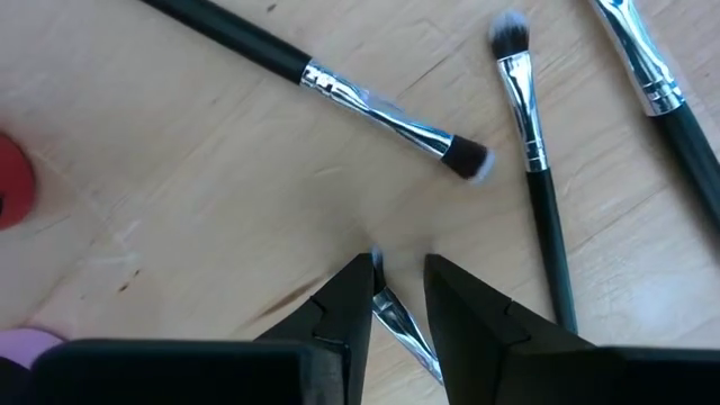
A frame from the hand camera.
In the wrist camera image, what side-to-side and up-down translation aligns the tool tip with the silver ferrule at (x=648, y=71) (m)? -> 0.062 m right and 0.056 m up
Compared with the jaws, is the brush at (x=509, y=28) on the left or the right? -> right
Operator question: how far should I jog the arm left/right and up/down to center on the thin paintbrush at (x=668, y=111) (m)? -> 0.070 m right and 0.046 m up
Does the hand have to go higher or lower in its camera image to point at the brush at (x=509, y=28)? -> up
